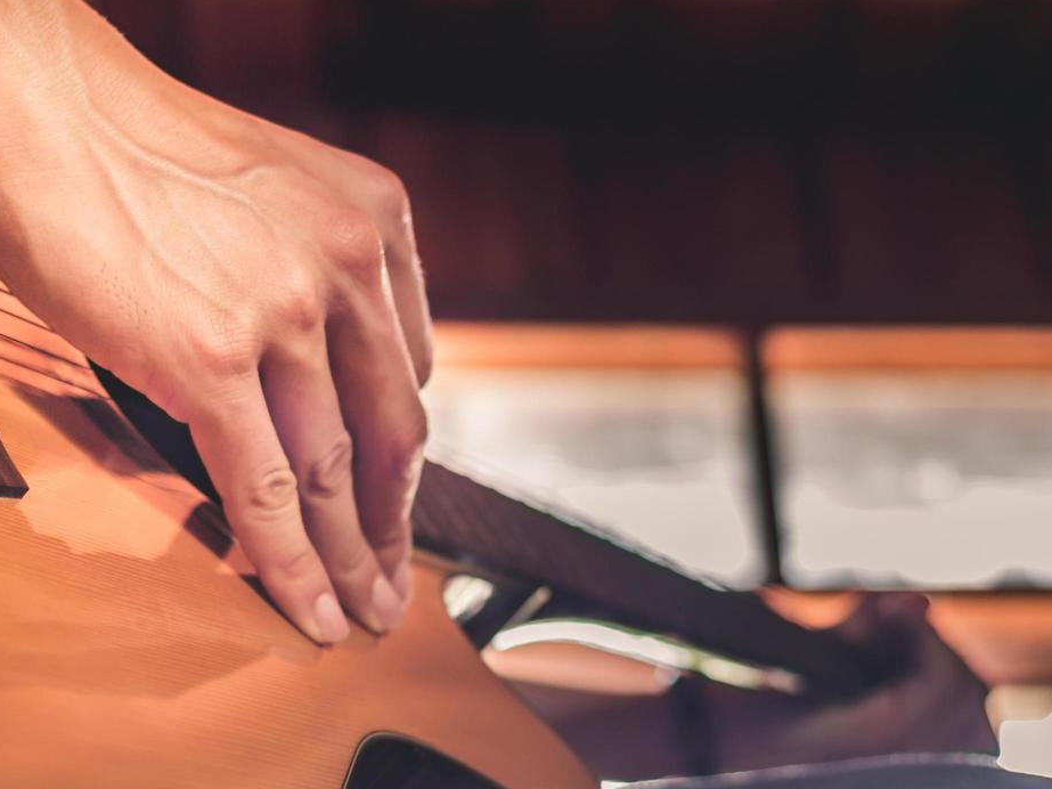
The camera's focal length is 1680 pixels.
**Question:** For this image, determine the depth of pixel [89, 269].
[A] 450 mm
[B] 709 mm
**Answer:** [A]

**Question:** Depth of pixel [94, 224] from the viewer?
[A] 451 mm
[B] 990 mm
[C] 94 mm
[D] 206 mm
**Answer:** [A]

**Question:** Pixel [710, 707] is how far from the camera?
[A] 519 mm
[B] 941 mm
[C] 286 mm
**Answer:** [B]

**Question:** depth of the guitar neck
[A] 1638 mm
[B] 7812 mm
[C] 3577 mm
[D] 750 mm
**Answer:** [D]

**Question:** Tell me the distance between the guitar neck seen at [627, 583] and pixel [68, 167].
[A] 227 mm
[B] 390 mm
**Answer:** [B]

**Question:** camera to pixel [68, 167] distance pls
[A] 1163 mm
[B] 452 mm
[C] 725 mm
[D] 1864 mm
**Answer:** [B]

**Question:** Give an estimate of the distance between pixel [94, 224] and pixel [710, 707].
[A] 299 mm
[B] 1229 mm
[C] 607 mm
**Answer:** [C]

